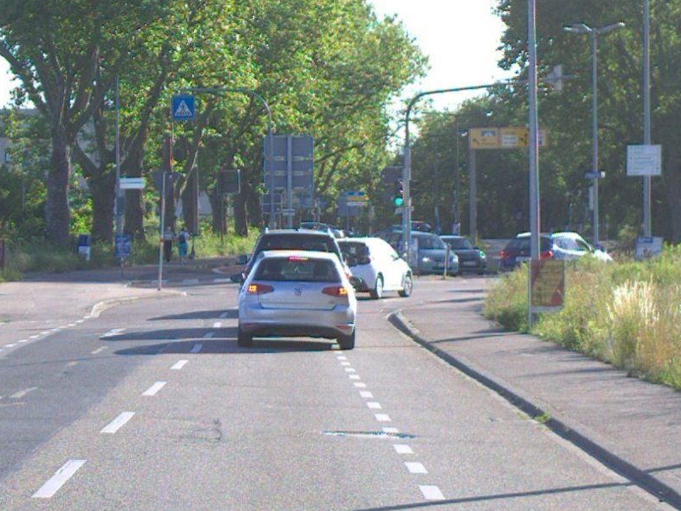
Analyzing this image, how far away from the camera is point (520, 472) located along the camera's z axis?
1867 centimetres

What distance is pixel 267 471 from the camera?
1820cm

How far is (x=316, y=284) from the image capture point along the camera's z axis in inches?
1686

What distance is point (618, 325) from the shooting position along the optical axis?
39.9 metres

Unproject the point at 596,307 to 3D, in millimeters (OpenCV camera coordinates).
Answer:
(3719, 745, 42802)

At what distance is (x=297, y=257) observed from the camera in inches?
1691

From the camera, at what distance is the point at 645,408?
980 inches

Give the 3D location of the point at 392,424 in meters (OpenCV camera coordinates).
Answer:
(0.40, 1.30, 22.76)

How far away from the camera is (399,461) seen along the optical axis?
19.4 meters

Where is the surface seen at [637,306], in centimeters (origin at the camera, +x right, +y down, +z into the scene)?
(401, 69, 3991)

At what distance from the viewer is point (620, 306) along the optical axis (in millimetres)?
40855

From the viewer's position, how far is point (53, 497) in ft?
52.4
